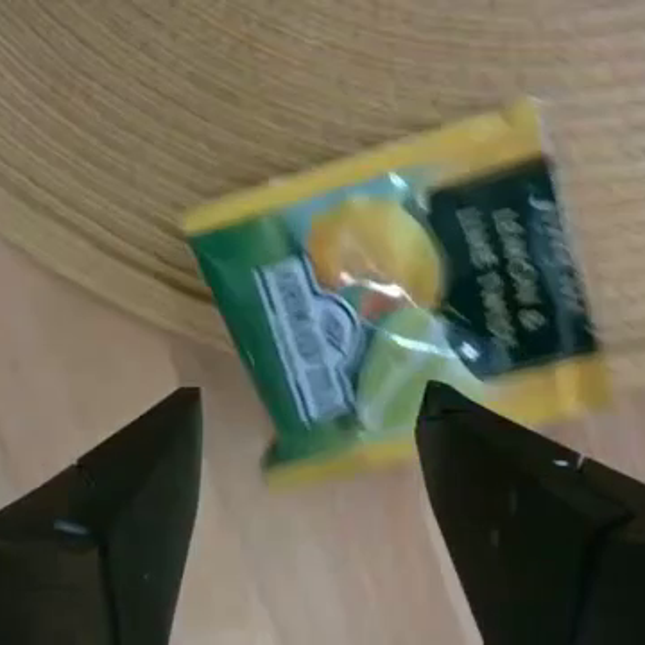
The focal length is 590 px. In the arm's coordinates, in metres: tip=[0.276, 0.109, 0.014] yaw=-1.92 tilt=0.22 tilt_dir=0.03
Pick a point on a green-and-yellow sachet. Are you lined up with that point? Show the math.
Green-and-yellow sachet: at (412, 332)
Where the gripper would land: (322, 390)
Offset right in the picture ≈ 0.019 m
Offset up in the picture ≈ 0.013 m
Picture right, in the arm's axes = (cos(yaw), sin(yaw)) = (cos(-1.92), sin(-1.92)) = (-0.342, -0.940)
Picture up, in the arm's axes = (-sin(yaw), cos(yaw)) = (0.940, -0.342)
Move = offset right × picture right + offset up × picture up = 0.019 × (-0.342, -0.940) + 0.013 × (0.940, -0.342) = (0.006, -0.022) m
New position = tip + move = (0.276, 0.109) + (0.006, -0.022) = (0.282, 0.087) m
Length of the move = √(0.006² + (-0.022)²) = 0.023 m
Lined up (within 0.02 m)? 0.023 ≥ 0.02, so no
